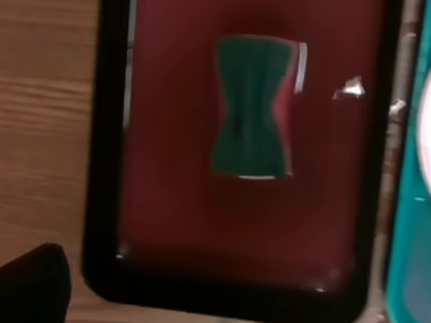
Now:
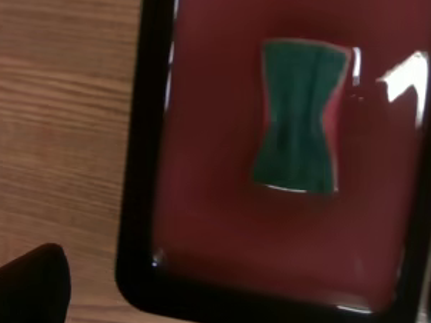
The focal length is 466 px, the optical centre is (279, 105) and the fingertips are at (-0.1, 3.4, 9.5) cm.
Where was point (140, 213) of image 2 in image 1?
[105, 208]
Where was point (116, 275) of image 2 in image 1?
[83, 272]
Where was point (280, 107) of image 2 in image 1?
[234, 99]
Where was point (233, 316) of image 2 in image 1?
[200, 302]
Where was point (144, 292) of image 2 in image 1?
[114, 285]
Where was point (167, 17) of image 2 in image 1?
[124, 20]
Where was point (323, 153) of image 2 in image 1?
[275, 140]
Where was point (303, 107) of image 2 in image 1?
[255, 98]
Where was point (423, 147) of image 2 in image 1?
[366, 130]
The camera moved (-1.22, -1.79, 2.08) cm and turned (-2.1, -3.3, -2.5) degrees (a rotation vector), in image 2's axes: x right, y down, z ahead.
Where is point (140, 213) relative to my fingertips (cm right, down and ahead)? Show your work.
Match in image 1: (105, 208)
Lens distortion: small
Corrected for the turn = (105, 208) rotated by (2.1, 3.3, 2.5) degrees = (132, 182)
Parallax in y = 182 − 213 = -31 px
Pixels from centre = 182 − 105 = 77 px
Depth = (focal length × move down − pixels from centre × move ahead) / parallax = (466 × (-1.79) − 77 × 2.08) / (-31) = (-834.14 − 160.16) / (-31) = -994.3 / (-31) = 32.1 cm
Right of the camera = (x − centre x) × depth / focal length = (140 − 279) × 32.1 / 466 = -9.6 cm
Down from the camera = (y − centre y) × depth / focal length = (213 − 105) × 32.1 / 466 = 7.4 cm
Offset = (right, down, depth) − fingertips = (-9.6, 7.4, 32.1) − (-0.1, 3.4, 9.5) = (-9.5, 4.0, 22.6) cm
Is that point where the fingertips would close? no
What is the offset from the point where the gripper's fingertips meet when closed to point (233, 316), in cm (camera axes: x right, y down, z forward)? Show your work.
Match in image 1: (200, 302)
Lens distortion: small
Corrected for the turn = (200, 302) rotated by (2.1, 3.3, 2.5) degrees = (220, 278)
Parallax in y = 278 − 316 = -38 px
Pixels from centre = 278 − 105 = 173 px
Depth = (focal length × move down − pixels from centre × move ahead) / parallax = (466 × (-1.79) − 173 × 2.08) / (-38) = (-834.14 − 359.84) / (-38) = -1193.98 / (-38) = 31.4 cm
Right of the camera = (x − centre x) × depth / focal length = (233 − 279) × 31.4 / 466 = -3.1 cm
Down from the camera = (y − centre y) × depth / focal length = (316 − 105) × 31.4 / 466 = 14.2 cm
Offset = (right, down, depth) − fingertips = (-3.1, 14.2, 31.4) − (-0.1, 3.4, 9.5) = (-3.0, 10.8, 21.9) cm
Is that point where the fingertips would close? no
